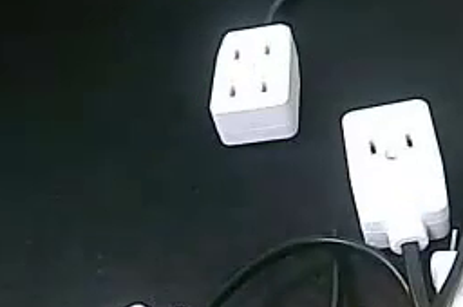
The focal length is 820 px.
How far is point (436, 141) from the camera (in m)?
0.264
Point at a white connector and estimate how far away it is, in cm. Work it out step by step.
Position in the image: (389, 139)
Edge pixels: (350, 186), (441, 169)
Apparent size = √((441 - 350)² + (186 - 169)²) = 93 px
True size ≈ 2.9 cm
Depth = focal length · true size / apparent size = 820 · 2.9 / 93 = 25.6 cm
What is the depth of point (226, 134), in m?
0.297
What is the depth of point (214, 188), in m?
0.293
